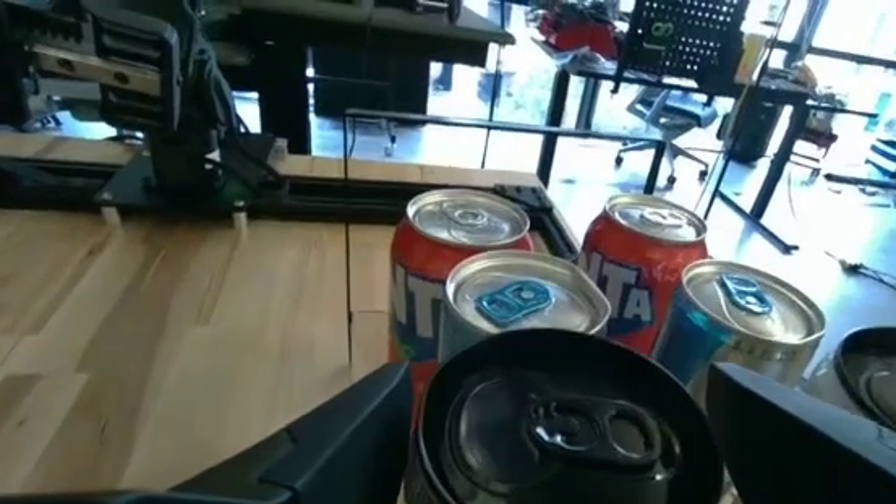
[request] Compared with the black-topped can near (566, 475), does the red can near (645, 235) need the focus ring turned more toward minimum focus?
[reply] No
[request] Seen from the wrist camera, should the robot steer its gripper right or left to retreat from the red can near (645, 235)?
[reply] Left
